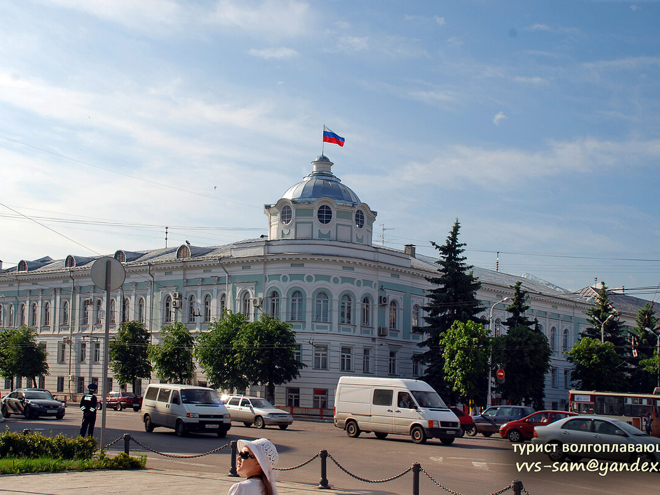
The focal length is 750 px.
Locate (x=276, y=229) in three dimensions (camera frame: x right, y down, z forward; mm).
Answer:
(-3690, -1214, 51856)

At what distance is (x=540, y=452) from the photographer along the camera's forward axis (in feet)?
68.5

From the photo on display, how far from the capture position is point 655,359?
54.2 m

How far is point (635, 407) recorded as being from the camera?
30.8 meters

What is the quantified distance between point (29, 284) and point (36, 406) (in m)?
32.9

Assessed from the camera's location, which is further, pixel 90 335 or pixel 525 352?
pixel 90 335

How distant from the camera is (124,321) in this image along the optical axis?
191 feet

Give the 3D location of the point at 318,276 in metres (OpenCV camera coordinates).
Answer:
(-0.75, 1.90, 49.57)

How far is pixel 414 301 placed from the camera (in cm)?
5523

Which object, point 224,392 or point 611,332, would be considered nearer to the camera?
point 224,392

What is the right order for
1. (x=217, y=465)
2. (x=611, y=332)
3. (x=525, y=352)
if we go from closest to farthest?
(x=217, y=465) < (x=525, y=352) < (x=611, y=332)

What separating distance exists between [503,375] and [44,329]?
39.8 meters

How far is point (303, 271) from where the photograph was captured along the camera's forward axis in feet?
163

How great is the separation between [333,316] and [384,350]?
16.8 ft

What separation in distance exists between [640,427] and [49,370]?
47751 mm

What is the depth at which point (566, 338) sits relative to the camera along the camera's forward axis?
70.4 m

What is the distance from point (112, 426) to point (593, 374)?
34.9 meters

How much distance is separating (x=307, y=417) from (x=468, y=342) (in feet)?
35.3

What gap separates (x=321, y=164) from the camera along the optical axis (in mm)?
54096

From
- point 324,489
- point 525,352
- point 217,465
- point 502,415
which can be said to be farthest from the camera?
point 525,352

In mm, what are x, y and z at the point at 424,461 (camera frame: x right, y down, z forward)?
(2440, 5524, 19304)

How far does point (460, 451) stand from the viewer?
22.6m
